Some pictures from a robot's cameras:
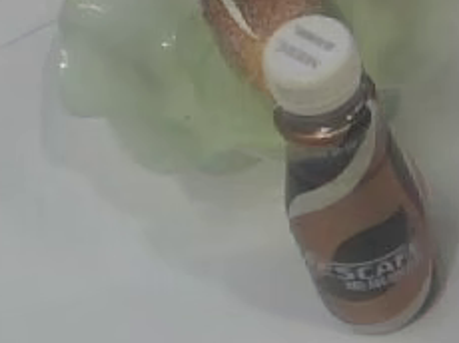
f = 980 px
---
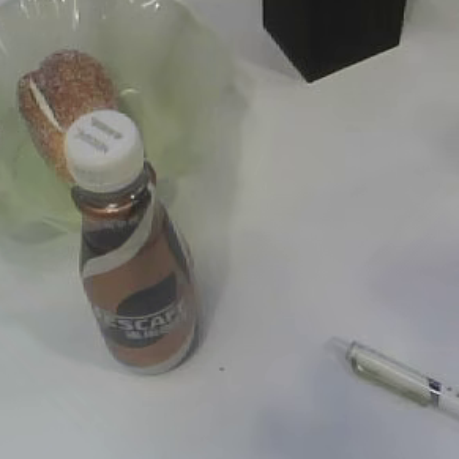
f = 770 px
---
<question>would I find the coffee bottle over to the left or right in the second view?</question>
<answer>left</answer>
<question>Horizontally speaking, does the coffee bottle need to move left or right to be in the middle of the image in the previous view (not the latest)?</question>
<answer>left</answer>
